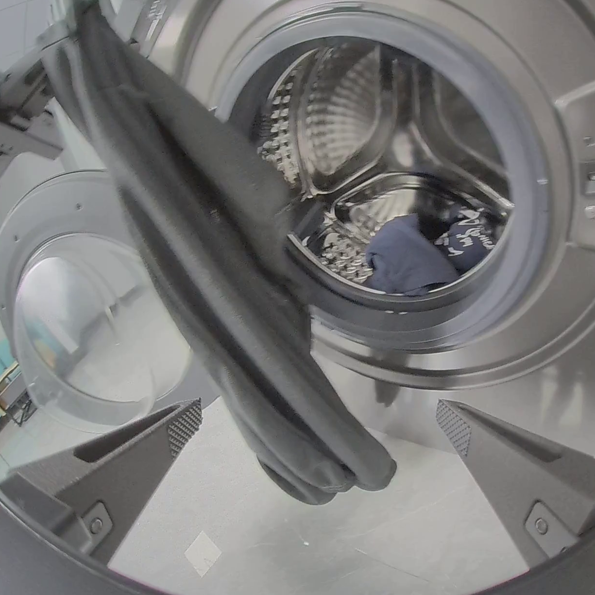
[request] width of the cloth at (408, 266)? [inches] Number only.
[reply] 4
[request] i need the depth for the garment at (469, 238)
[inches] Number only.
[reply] 16
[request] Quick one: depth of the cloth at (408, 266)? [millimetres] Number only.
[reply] 310
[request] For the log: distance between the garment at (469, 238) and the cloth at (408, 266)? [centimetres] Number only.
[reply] 18
